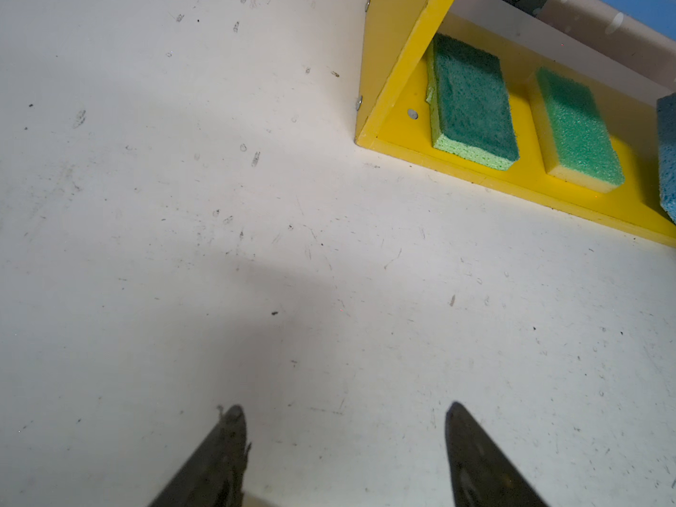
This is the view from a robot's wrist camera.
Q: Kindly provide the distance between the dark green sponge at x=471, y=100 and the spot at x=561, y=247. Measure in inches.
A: 5.5 in
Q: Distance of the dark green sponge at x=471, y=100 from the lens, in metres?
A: 0.252 m
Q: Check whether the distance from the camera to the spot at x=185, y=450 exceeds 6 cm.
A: yes
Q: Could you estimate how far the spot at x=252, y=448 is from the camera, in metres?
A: 0.154 m
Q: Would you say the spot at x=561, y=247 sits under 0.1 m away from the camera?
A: no
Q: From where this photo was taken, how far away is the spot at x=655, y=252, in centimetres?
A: 30.7 cm
